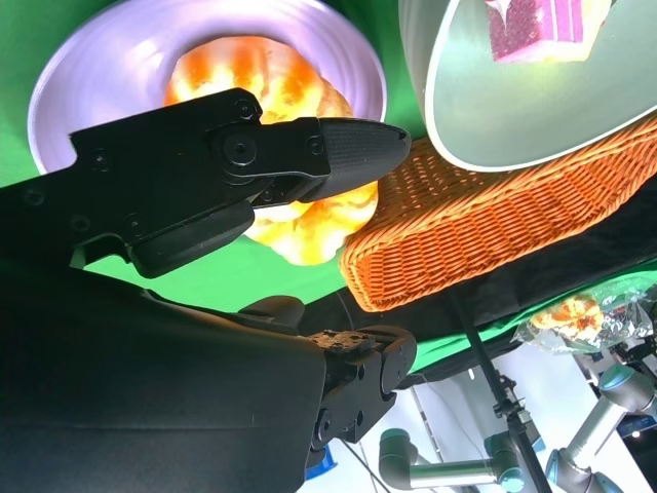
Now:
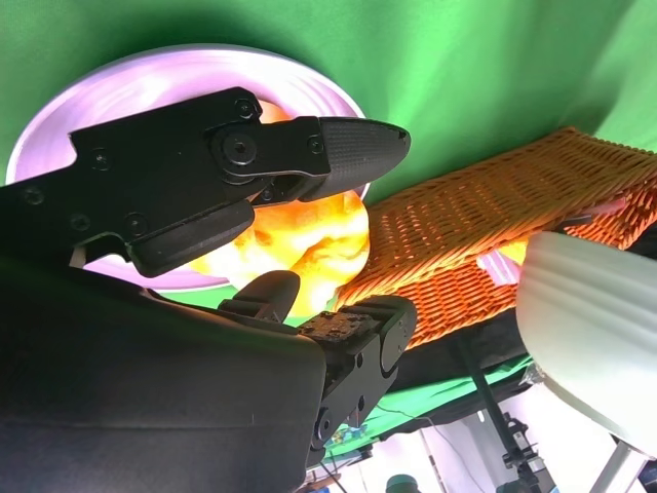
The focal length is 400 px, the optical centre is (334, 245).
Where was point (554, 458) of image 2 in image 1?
[540, 412]
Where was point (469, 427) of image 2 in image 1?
[459, 385]
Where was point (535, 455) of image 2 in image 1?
[522, 409]
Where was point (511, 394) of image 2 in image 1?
[502, 352]
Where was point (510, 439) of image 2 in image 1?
[501, 391]
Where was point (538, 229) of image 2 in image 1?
[543, 179]
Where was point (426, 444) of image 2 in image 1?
[418, 401]
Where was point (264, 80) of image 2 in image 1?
[280, 22]
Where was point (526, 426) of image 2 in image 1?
[514, 383]
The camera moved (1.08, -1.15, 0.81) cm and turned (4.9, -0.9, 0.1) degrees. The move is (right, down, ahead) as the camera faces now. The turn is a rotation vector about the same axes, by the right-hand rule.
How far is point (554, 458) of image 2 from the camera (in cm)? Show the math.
Same point in image 1: (540, 412)
Lens distortion: small
Without the rotation = (540, 412) rotated by (-4.9, 0.9, -0.1) degrees = (557, 455)
Shift in x = 557 − 554 = 3 px, too small to triangulate
Estimated depth ≈ 170.6 cm
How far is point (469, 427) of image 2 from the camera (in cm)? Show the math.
Same point in image 1: (459, 385)
Lens distortion: small
Without the rotation = (459, 385) rotated by (-4.9, 0.9, -0.1) degrees = (471, 425)
Shift in x = 471 − 469 = 2 px, too small to triangulate
Estimated depth ≈ 158.5 cm
